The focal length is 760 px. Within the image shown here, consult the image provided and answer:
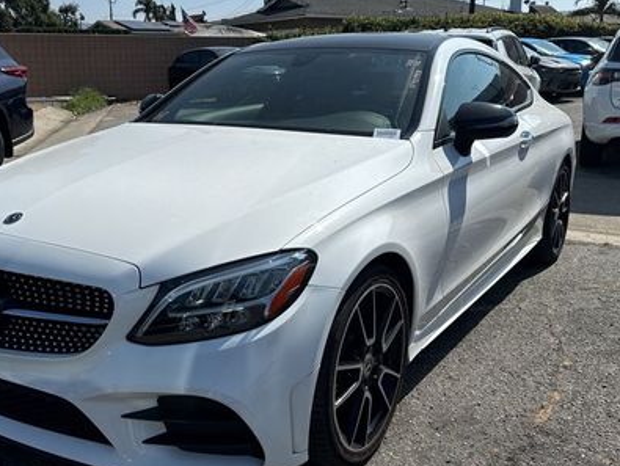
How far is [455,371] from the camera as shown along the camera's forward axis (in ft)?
12.5

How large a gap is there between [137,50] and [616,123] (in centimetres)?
1703

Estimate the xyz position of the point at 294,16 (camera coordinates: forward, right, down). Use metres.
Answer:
(46.91, -0.98, -13.34)

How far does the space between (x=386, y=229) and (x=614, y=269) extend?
10.6ft

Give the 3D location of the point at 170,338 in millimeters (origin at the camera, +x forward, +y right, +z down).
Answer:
(2243, -415, 312)

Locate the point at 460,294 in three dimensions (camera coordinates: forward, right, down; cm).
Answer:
(377, 72, 29)

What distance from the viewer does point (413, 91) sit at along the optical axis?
11.9 ft

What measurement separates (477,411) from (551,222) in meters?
2.30

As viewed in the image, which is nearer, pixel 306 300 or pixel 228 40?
pixel 306 300

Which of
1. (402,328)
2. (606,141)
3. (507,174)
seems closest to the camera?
(402,328)

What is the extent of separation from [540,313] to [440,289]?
4.85 feet

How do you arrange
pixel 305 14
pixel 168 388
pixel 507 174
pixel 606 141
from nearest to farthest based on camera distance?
pixel 168 388, pixel 507 174, pixel 606 141, pixel 305 14

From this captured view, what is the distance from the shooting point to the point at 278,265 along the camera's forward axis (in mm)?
2363

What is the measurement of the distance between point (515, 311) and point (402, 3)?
4841 centimetres

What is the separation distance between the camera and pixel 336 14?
46.9m

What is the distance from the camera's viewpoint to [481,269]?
3996 mm

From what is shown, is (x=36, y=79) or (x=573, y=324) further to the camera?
(x=36, y=79)

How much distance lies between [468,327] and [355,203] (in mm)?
1893

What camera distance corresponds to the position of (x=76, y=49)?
21916 mm

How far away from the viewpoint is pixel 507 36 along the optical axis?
12.4 m

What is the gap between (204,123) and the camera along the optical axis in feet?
12.8

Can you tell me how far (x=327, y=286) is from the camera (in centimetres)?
247

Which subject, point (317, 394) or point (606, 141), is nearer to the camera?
point (317, 394)
